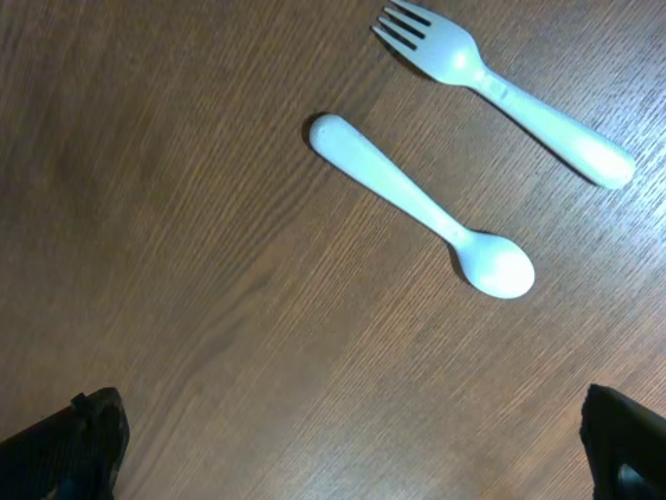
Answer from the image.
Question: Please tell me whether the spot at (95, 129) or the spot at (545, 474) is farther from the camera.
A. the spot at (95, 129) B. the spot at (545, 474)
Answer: B

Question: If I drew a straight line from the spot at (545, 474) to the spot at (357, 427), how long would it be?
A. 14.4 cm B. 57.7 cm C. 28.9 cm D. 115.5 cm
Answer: A

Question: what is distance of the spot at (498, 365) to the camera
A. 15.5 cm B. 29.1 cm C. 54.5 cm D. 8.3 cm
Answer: B

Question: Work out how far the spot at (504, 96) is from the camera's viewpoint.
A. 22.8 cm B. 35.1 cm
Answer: A

